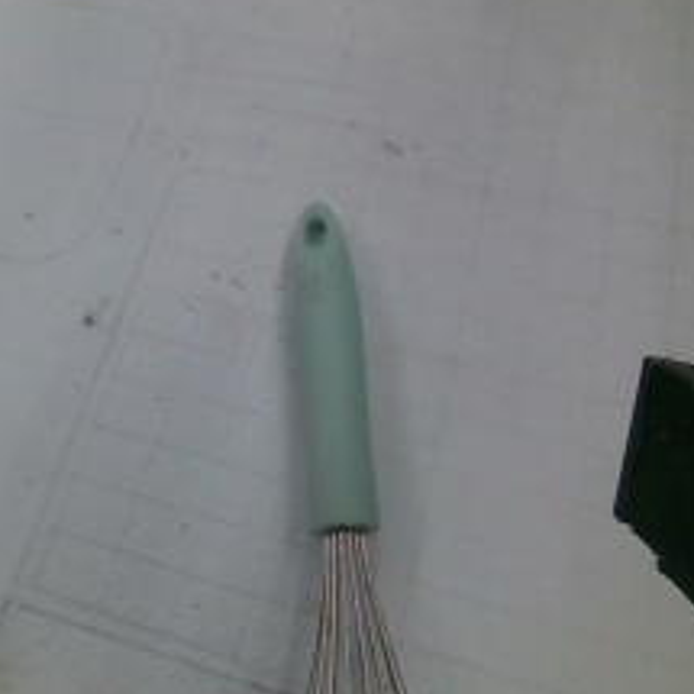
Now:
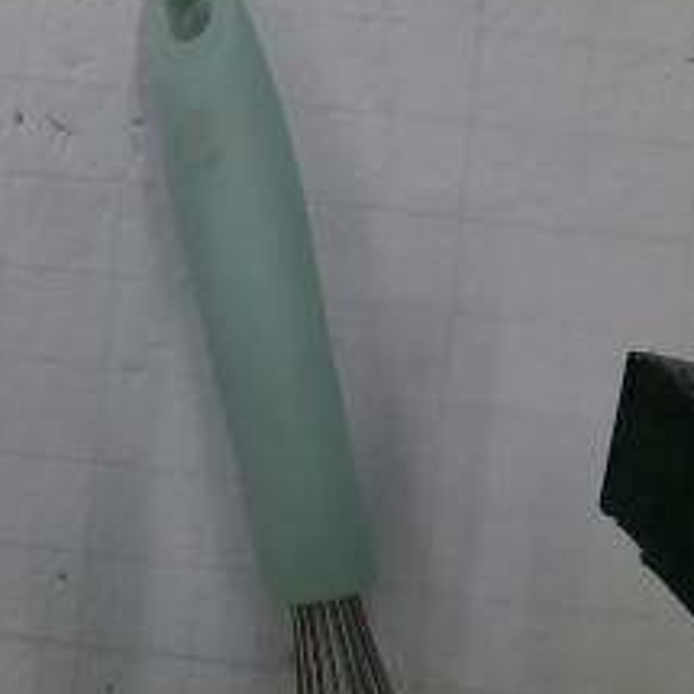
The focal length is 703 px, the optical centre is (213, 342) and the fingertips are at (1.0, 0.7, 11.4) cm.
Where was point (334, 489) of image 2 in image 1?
[356, 466]
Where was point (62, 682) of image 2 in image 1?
[169, 595]
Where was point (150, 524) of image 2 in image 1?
[244, 504]
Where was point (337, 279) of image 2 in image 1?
[377, 383]
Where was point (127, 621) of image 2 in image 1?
[218, 563]
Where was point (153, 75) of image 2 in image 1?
[291, 263]
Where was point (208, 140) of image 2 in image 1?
[317, 286]
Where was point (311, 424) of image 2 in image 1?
[350, 433]
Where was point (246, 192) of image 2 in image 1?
[332, 315]
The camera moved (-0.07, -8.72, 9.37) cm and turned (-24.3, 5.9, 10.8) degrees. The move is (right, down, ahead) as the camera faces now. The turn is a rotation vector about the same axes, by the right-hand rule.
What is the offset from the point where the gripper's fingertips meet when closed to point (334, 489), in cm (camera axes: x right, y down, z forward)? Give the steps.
Same point in image 1: (356, 466)
Lens distortion: small
Corrected for the turn = (356, 466) rotated by (24.3, -5.9, -10.8) degrees = (276, 142)
Disparity in y = 142 − 489 = -347 px
Pixels from centre = 142 − 342 = -200 px
Depth = (focal length × move down − pixels from centre × move ahead) ÷ disparity = (703 × (-8.72) − (-200) × 9.37) ÷ (-347) = (-6130.16 − (-1874)) ÷ (-347) = -4256.16 ÷ (-347) = 12.3 cm
Right of the camera = (x − centre x) × depth ÷ focal length = (334 − 213) × 12.3 ÷ 703 = 2.1 cm
Down from the camera = (y − centre y) × depth ÷ focal length = (489 − 342) × 12.3 ÷ 703 = 2.6 cm
From the fingertips = (right, down, depth) − fingertips = (2.1, 2.6, 12.3) − (1.0, 0.7, 11.4) = (1.1, 1.9, 0.9) cm
Between the fingers? no
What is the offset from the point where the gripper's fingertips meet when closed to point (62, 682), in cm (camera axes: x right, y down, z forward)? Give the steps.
Same point in image 1: (169, 595)
Lens distortion: small
Corrected for the turn = (169, 595) rotated by (24.3, -5.9, -10.8) degrees = (118, 299)
Disparity in y = 299 − 682 = -383 px
Pixels from centre = 299 − 342 = -43 px
Depth = (focal length × move down − pixels from centre × move ahead) ÷ disparity = (703 × (-8.72) − (-43) × 9.37) ÷ (-383) = (-6130.16 − (-402.91)) ÷ (-383) = -5727.25 ÷ (-383) = 15.0 cm
Right of the camera = (x − centre x) × depth ÷ focal length = (62 − 213) × 15.0 ÷ 703 = -3.2 cm
Down from the camera = (y − centre y) × depth ÷ focal length = (682 − 342) × 15.0 ÷ 703 = 7.3 cm
From the fingertips = (right, down, depth) − fingertips = (-3.2, 7.3, 15.0) − (1.0, 0.7, 11.4) = (-4.2, 6.6, 3.6) cm
Between the fingers? no
